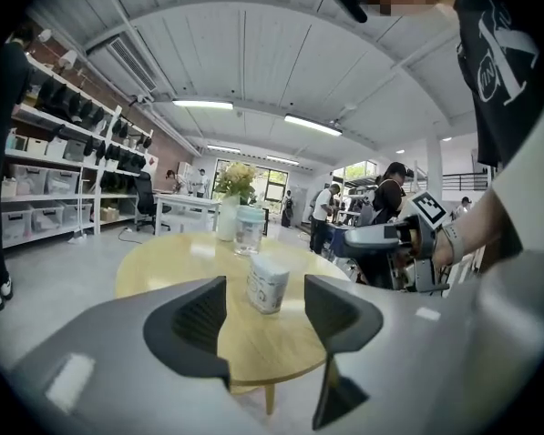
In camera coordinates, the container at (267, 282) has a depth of 0.18 m.
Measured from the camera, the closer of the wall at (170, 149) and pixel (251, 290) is pixel (251, 290).
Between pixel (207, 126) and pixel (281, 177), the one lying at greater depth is pixel (281, 177).
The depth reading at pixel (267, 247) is 0.52 m.
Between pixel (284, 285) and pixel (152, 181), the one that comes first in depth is pixel (284, 285).
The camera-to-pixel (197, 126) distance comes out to 3.44 m.
